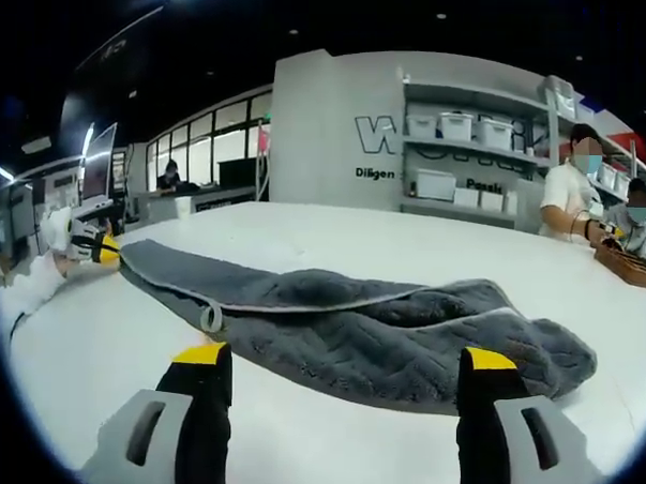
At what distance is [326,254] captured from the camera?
438mm

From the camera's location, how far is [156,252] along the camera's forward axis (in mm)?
388

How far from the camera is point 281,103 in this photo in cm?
255.8

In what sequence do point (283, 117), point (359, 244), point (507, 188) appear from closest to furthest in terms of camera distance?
point (359, 244) → point (507, 188) → point (283, 117)

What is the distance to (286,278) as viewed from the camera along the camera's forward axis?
9.10 inches

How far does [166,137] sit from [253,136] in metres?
3.582

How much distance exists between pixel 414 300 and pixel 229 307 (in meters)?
0.193

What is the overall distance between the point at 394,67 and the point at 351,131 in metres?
1.021

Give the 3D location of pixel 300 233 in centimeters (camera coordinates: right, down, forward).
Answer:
(-5.7, -2.0, 57.6)

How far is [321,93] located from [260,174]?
1297mm

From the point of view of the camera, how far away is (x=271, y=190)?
2.971 m

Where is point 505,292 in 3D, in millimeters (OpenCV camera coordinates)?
(284, 79, 265)

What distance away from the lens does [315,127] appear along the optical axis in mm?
2558

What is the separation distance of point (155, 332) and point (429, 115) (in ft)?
8.974

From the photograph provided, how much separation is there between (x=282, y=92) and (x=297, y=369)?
318.6 centimetres

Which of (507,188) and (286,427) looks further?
(507,188)

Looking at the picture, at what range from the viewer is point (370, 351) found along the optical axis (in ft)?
0.534

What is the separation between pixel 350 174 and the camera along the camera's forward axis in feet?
8.605

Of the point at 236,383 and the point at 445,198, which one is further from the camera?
the point at 445,198

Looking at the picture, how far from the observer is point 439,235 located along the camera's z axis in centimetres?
58.9

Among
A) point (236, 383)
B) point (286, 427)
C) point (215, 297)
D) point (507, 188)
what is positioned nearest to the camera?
point (286, 427)

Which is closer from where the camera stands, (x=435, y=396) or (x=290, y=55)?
(x=435, y=396)

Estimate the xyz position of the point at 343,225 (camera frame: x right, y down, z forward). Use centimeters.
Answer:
(6.1, -4.9, 67.2)
